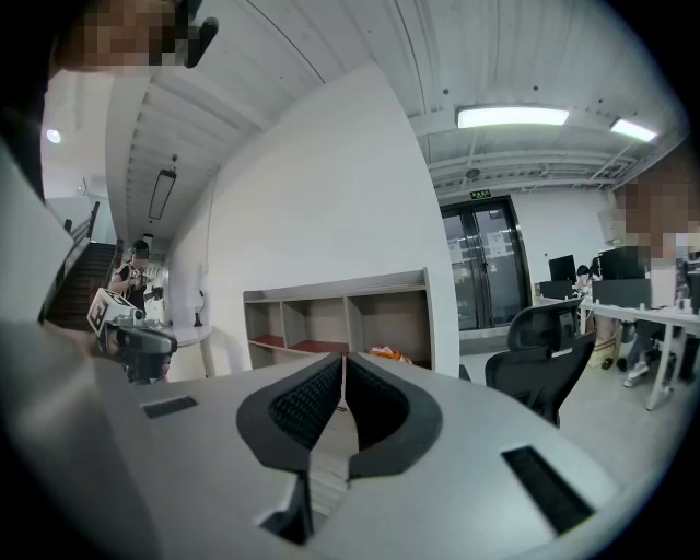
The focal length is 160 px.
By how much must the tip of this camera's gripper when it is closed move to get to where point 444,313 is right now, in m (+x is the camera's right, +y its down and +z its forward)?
(0.342, 0.077, 0.400)

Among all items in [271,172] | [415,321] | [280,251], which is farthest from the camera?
[271,172]

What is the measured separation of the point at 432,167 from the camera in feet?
6.141

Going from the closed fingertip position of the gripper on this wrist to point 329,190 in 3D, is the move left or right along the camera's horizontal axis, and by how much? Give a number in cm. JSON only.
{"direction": "left", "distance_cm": 7.3}

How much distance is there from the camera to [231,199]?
1233 mm

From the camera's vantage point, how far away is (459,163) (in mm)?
1710

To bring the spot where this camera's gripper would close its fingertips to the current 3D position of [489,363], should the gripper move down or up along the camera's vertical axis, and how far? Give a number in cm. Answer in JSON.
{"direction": "down", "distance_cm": 25.9}

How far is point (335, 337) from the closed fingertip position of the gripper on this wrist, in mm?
632

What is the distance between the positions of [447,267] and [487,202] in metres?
3.446

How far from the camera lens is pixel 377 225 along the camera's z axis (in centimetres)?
63.0

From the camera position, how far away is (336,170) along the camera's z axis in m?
0.736

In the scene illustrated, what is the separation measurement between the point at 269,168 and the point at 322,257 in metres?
0.850

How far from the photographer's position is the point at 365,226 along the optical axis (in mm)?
653

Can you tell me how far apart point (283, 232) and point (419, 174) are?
2.371ft

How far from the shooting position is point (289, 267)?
2.721ft

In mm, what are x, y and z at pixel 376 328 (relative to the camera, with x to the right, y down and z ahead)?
(118, 207, 614)

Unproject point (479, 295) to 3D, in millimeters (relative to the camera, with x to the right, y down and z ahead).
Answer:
(2479, 385, 2565)

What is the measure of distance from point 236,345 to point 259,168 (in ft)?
4.478

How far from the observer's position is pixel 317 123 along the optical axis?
832 mm

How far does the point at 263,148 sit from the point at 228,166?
0.708 m

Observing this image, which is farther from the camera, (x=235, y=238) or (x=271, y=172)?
(x=235, y=238)

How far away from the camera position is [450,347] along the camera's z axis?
0.487 m

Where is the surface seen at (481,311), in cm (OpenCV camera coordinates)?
(251.3, 66.8, 251.7)

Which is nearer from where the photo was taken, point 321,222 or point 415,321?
point 415,321

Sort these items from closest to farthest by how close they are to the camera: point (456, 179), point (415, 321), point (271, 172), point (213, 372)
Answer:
point (415, 321)
point (271, 172)
point (213, 372)
point (456, 179)

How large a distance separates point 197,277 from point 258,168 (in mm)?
1441

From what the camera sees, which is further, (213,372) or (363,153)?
(213,372)
